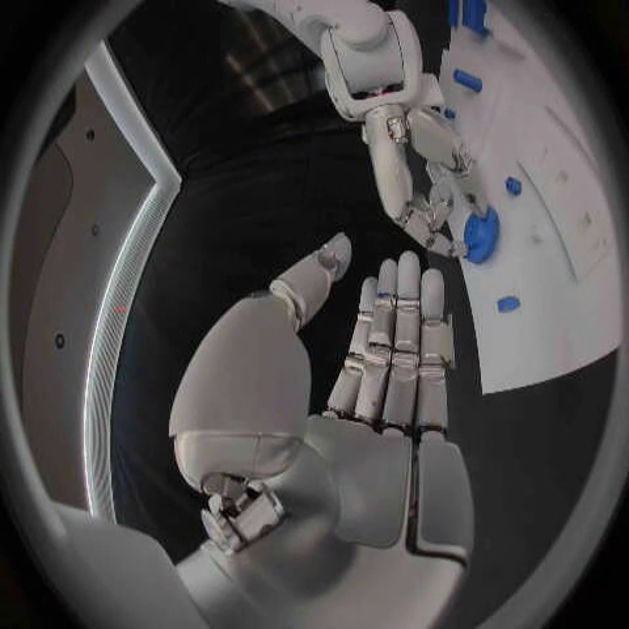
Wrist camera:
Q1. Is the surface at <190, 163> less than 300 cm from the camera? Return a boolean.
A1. true

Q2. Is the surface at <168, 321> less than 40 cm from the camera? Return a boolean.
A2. false

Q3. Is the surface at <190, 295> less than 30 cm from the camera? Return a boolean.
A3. false

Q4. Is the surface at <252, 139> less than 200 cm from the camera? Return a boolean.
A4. true

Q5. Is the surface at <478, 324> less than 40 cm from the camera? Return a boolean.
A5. true

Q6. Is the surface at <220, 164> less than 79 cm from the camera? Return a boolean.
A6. false

